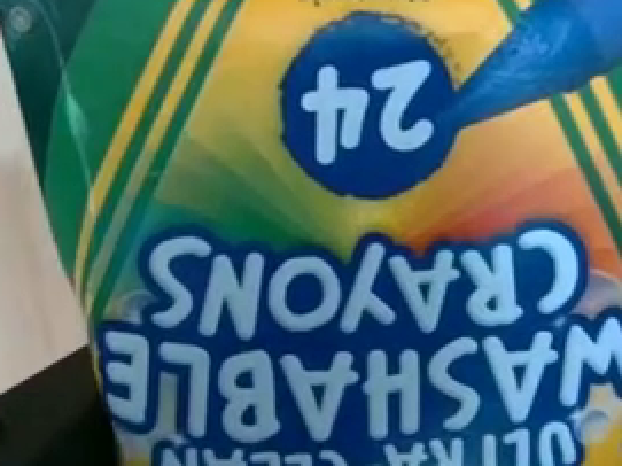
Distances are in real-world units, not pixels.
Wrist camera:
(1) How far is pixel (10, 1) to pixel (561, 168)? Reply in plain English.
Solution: The distance from pixel (10, 1) to pixel (561, 168) is 2 inches.
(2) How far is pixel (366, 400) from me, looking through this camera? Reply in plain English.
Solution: In this image, the depth of pixel (366, 400) is roughly 3 inches.
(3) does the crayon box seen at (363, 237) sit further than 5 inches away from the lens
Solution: no
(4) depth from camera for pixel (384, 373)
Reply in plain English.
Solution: From the viewpoint of this photo, pixel (384, 373) is 3 inches away.
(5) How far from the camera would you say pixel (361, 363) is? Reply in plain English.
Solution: The camera is separated from pixel (361, 363) by 3 inches.
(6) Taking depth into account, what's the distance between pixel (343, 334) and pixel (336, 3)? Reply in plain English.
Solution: The distance of pixel (343, 334) from pixel (336, 3) is about 1 inch.
